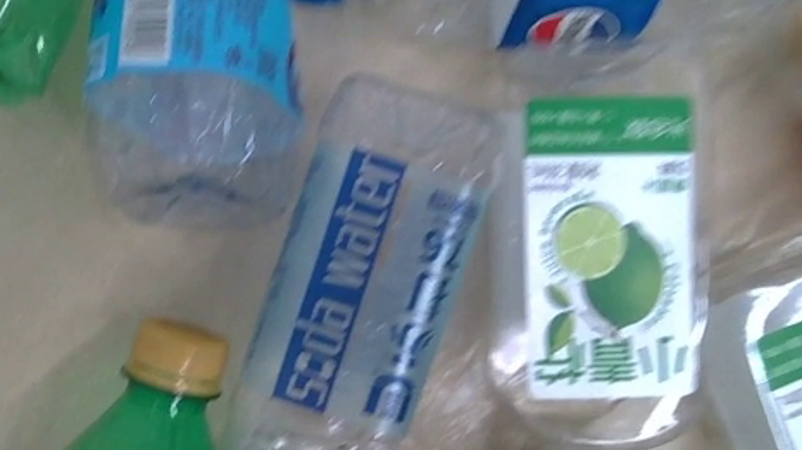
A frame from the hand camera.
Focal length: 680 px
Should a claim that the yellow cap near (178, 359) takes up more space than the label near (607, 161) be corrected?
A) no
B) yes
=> B
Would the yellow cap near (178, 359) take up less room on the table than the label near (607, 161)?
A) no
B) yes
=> B
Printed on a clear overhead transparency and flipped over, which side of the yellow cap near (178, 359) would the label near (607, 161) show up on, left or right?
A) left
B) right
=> A
